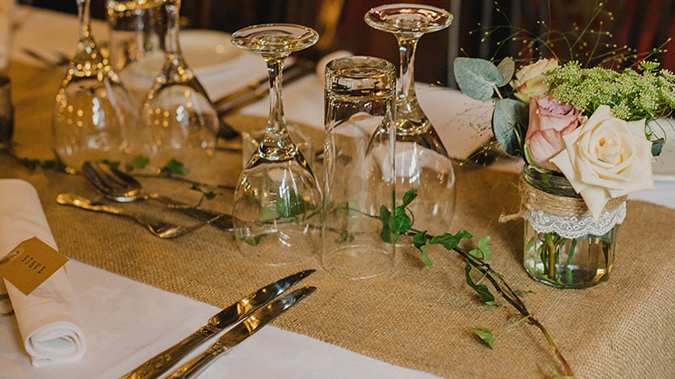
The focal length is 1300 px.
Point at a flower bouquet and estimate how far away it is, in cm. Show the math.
Pixel: (573, 146)
Opposite edges: (568, 36), (581, 286)
Size in pixels = sqrt((581 - 568)^2 + (286 - 36)^2) = 250 px
Physical size: about 17.1 cm
Distance from the camera = focal length * physical size / size in pixels = 1300 * 17.1 / 250 = 88.9 cm
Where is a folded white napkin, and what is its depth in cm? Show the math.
Pixel: (47, 298)
Opposite edges: (5, 179), (62, 360)
Size in pixels = sqrt((62 - 5)^2 + (360 - 179)^2) = 190 px
Physical size: about 12.8 cm
Distance from the camera = focal length * physical size / size in pixels = 1300 * 12.8 / 190 = 87.6 cm
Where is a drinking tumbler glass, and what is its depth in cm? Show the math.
Pixel: (359, 166)
Opposite edges: (355, 277), (361, 56)
Size in pixels = sqrt((361 - 355)^2 + (277 - 56)^2) = 221 px
Physical size: about 15.7 cm
Distance from the camera = focal length * physical size / size in pixels = 1300 * 15.7 / 221 = 92.4 cm
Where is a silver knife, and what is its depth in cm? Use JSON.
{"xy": [195, 340], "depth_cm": 86.1}
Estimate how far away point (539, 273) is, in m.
0.927
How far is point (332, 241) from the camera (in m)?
0.963
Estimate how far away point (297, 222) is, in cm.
95.3
